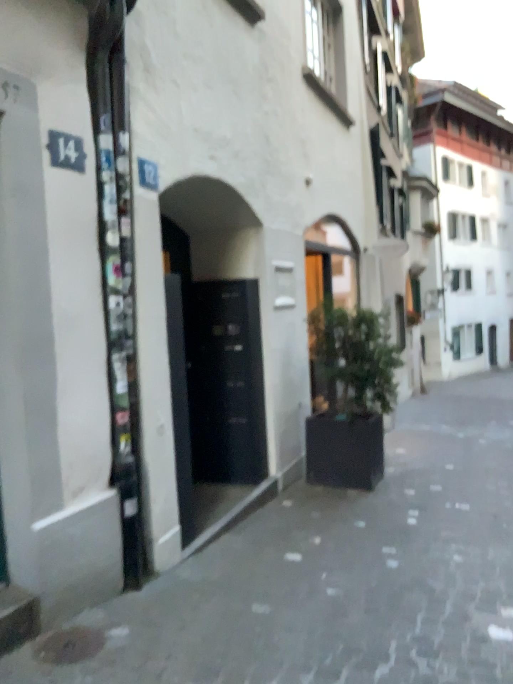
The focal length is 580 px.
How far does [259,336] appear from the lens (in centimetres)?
481

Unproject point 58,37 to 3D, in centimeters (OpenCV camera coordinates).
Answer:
(-89, -135, 262)

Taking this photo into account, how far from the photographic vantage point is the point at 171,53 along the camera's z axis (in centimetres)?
346

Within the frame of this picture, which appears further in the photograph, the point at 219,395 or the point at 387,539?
the point at 219,395

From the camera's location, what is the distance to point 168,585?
3047 mm

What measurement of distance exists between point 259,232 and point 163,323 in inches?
69.7

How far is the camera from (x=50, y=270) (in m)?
2.55

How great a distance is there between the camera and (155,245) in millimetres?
3205

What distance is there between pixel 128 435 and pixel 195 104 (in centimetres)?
216

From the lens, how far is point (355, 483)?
16.4 ft

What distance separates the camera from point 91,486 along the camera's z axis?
110 inches

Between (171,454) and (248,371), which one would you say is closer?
(171,454)

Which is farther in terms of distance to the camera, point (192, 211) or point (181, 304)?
point (181, 304)

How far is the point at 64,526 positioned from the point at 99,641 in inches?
19.7

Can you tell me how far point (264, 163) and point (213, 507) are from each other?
2.78 m

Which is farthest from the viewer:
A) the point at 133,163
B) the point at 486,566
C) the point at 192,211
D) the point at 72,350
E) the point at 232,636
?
the point at 192,211

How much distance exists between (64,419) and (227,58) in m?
2.95

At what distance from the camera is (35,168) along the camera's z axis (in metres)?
2.46

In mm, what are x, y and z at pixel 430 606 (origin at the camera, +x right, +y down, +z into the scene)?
(858, 1335, 2836)

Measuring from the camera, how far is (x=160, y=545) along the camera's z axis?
3312 mm

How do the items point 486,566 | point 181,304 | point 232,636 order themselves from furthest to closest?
point 181,304 > point 486,566 > point 232,636

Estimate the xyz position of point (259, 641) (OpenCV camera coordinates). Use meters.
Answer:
(0.02, 1.30, 2.44)

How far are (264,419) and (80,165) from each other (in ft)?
8.98
